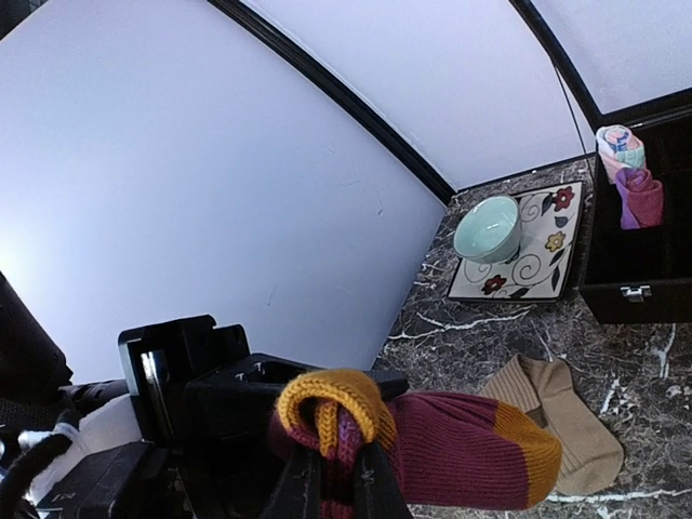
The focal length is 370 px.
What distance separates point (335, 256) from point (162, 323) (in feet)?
1.845

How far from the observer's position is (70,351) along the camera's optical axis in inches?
17.94

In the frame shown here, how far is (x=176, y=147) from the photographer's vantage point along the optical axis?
56.7 centimetres

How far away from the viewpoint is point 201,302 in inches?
22.30

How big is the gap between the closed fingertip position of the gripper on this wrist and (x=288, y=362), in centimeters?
7.0

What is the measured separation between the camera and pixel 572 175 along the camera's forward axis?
51.3 centimetres

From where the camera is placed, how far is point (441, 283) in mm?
636

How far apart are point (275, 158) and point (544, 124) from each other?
0.479 metres

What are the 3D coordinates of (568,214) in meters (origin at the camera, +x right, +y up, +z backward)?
(0.337, 0.066, -0.463)

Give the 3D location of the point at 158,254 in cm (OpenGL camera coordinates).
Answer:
(-28.0, 0.9, -54.1)

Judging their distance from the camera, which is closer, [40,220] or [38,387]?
[38,387]

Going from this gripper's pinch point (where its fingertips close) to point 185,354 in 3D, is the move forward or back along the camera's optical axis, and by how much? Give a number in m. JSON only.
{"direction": "forward", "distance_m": 0.041}

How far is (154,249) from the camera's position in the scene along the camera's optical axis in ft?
1.764

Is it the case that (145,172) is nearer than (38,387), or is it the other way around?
(38,387)

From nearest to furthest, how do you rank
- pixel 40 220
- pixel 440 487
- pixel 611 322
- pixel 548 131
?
1. pixel 440 487
2. pixel 611 322
3. pixel 40 220
4. pixel 548 131

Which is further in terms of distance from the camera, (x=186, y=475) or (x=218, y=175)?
(x=218, y=175)

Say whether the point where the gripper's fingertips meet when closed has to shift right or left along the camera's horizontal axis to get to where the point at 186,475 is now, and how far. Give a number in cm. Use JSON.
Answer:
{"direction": "left", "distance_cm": 5.3}

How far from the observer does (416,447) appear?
110 millimetres

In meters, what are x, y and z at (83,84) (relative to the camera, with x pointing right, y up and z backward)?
(-0.435, 0.302, -0.488)

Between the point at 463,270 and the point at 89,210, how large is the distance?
0.612m

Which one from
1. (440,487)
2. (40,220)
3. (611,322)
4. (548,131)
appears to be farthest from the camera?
(548,131)

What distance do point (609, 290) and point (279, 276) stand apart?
0.499 m

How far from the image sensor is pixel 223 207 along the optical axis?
59.8cm

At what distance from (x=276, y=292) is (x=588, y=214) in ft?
1.685

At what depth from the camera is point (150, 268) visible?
20.99 inches

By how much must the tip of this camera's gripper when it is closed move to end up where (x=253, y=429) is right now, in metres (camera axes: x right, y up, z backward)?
(-0.028, -0.005, -0.021)

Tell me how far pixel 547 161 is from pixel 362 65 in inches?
15.26
